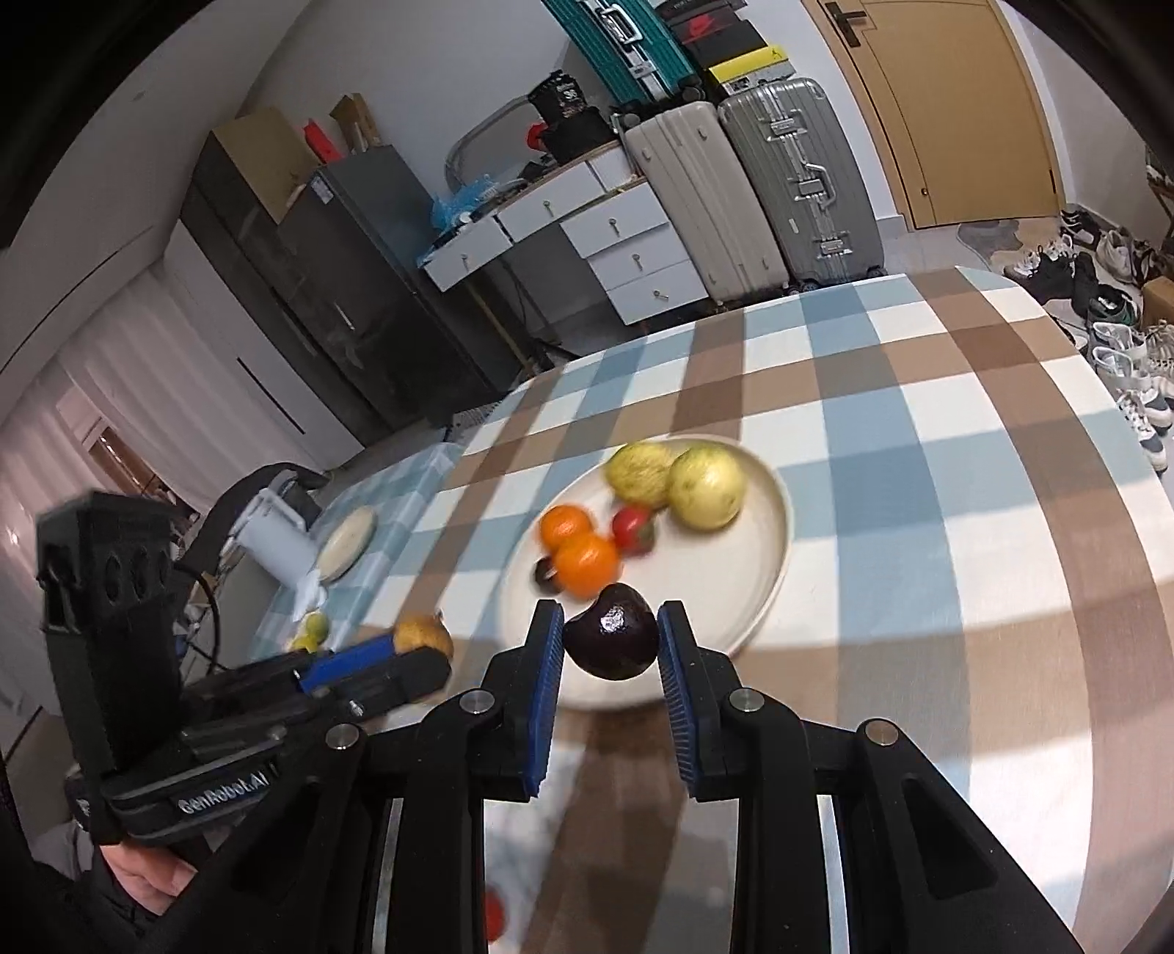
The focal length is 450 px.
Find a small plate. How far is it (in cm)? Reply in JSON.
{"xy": [345, 544], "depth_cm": 82.5}
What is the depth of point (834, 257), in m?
1.16
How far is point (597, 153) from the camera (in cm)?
114.8
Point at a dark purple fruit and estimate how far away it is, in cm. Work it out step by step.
Location: (613, 643)
Endpoints: (581, 669), (649, 606)
Span in the image = √((649 - 581)² + (669 - 606)²) = 93 px
Real span ≈ 2.6 cm
Depth = focal length × real span / span in the image = 450 × 2.6 / 93 = 12.6 cm
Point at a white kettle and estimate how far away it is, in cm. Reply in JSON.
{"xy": [283, 536], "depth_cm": 90.0}
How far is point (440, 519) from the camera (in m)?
0.50
